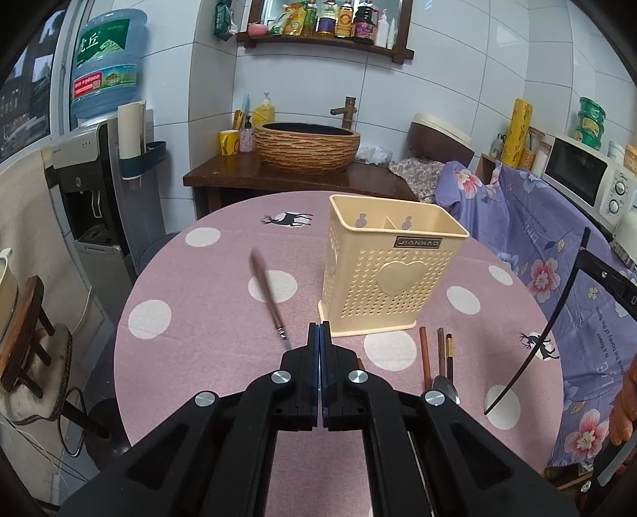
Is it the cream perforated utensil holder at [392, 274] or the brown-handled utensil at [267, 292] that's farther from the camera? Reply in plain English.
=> Between the cream perforated utensil holder at [392, 274] and the brown-handled utensil at [267, 292], the one lying at greater depth is the brown-handled utensil.
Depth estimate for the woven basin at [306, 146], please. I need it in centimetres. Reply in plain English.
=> The distance from the camera to the woven basin at [306, 146] is 66.3 cm.
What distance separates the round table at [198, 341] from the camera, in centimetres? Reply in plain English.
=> Measured from the camera, the round table at [198, 341] is 25.8 cm away.
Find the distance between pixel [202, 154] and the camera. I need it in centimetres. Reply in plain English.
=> The picture puts pixel [202, 154] at a depth of 78.8 cm.
